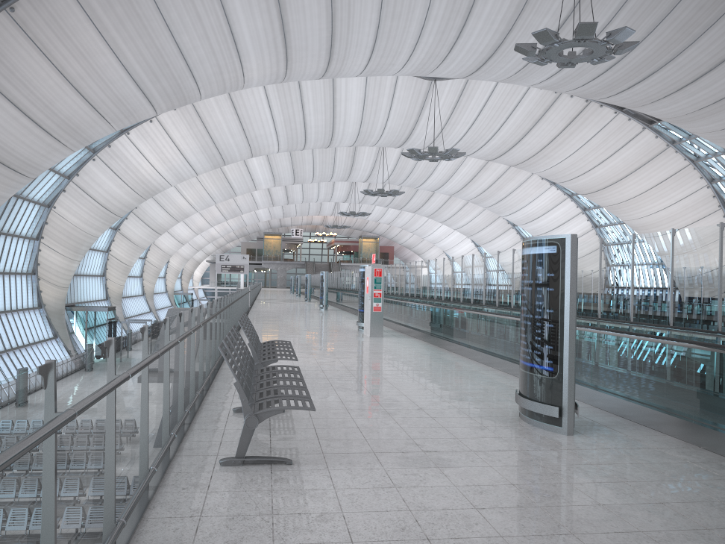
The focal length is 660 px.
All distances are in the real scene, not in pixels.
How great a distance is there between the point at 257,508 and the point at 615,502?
2.29 m

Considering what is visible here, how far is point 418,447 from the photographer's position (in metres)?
5.59

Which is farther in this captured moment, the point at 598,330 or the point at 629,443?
the point at 598,330

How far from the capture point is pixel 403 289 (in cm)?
2646

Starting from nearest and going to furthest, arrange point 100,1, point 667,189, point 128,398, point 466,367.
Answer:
point 128,398, point 466,367, point 100,1, point 667,189

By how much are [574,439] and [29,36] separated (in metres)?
23.7

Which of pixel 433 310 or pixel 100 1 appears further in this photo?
pixel 100 1

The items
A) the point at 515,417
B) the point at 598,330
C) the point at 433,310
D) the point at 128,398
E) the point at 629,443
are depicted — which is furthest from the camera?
the point at 433,310

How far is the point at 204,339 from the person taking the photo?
8863mm

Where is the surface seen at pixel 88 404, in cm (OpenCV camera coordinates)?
(-108, 52, 261)

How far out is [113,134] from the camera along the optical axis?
39.8m

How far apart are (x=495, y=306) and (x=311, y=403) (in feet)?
34.5

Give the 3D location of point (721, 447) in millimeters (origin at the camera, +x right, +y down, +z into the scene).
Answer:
(3015, 1472, 5531)

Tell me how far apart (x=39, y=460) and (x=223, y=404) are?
5040 millimetres

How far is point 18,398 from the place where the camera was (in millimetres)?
2156

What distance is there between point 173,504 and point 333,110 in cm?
4142

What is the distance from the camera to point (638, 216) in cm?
5159

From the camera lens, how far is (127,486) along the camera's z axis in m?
3.95

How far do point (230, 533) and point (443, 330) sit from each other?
11342 millimetres

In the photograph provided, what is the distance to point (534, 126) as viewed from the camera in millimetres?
45616

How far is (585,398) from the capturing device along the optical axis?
7.88 m

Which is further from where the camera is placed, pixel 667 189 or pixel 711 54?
pixel 667 189

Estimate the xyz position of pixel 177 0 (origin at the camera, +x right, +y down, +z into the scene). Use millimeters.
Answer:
(-6669, -9770, 23888)
